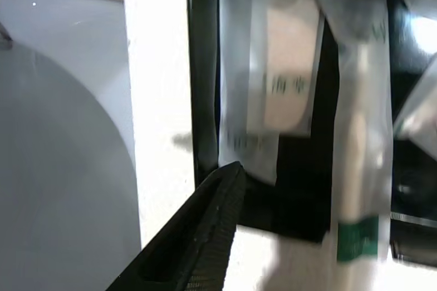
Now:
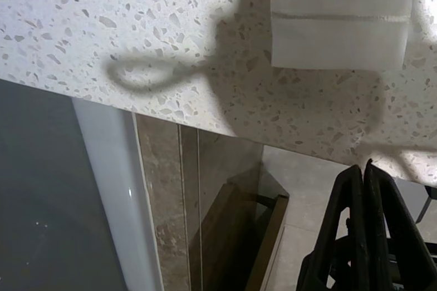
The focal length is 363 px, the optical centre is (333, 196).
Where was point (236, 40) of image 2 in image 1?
[296, 285]
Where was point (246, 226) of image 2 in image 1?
out of view
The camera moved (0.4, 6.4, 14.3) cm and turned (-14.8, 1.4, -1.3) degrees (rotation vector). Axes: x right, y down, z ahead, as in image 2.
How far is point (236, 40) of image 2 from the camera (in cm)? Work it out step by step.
Same point in image 1: (296, 285)
Lens distortion: small
Without the rotation = (296, 285) rotated by (14.8, -1.4, 1.3) degrees = (287, 189)
Shift in y = 189 - 40 = 149 px
Pixels from centre = 189 - 196 = -7 px
Depth = (focal length * move down - pixels from centre * move ahead) / shift = (363 * 6.4 - (-7) * 14.3) / 149 = (2323.2 - (-100.1)) / 149 = 2423.3 / 149 = 16.3 cm
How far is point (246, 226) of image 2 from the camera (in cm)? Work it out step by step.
Same point in image 1: out of view, so can't triangulate
Depth ~ 115.3 cm
